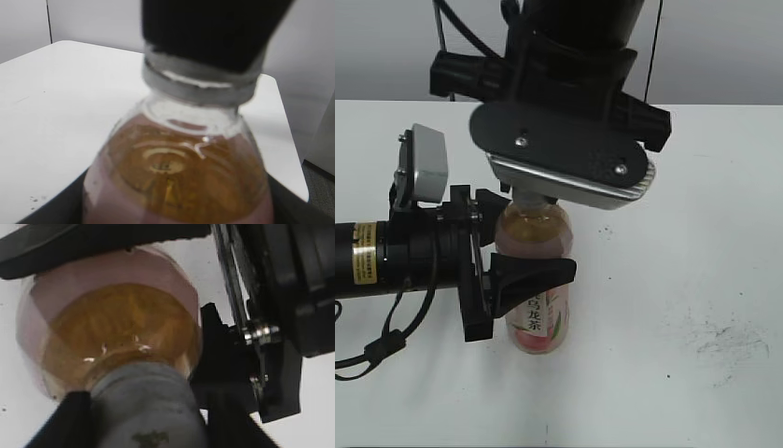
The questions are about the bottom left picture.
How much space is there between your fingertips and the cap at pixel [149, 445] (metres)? 0.013 m
